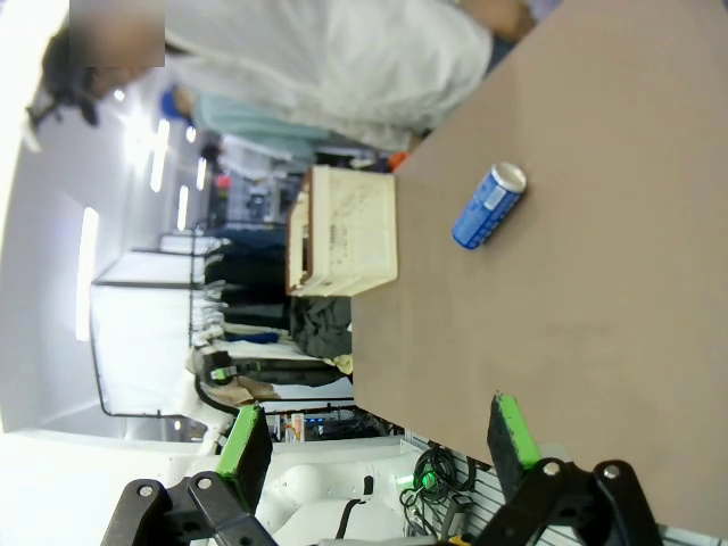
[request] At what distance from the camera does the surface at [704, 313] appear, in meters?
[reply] Its depth is about 0.26 m.
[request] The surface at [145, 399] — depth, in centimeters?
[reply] Maybe 205 cm.
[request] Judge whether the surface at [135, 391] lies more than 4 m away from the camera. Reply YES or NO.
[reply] NO
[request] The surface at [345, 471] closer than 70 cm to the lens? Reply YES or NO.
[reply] NO
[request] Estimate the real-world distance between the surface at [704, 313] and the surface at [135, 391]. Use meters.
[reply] Straight line: 2.46 m.
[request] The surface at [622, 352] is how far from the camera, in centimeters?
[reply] Roughly 35 cm from the viewpoint.
